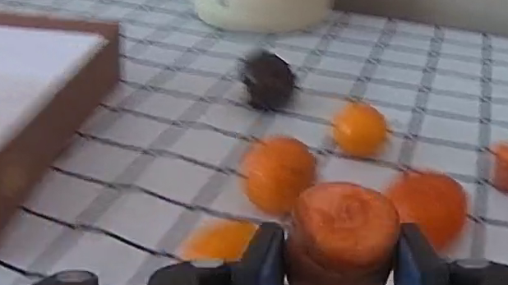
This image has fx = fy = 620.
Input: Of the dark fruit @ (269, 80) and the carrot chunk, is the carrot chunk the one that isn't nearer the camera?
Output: no
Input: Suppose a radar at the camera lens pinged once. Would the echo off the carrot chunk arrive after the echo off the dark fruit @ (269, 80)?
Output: no
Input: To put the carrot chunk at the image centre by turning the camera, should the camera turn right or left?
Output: right
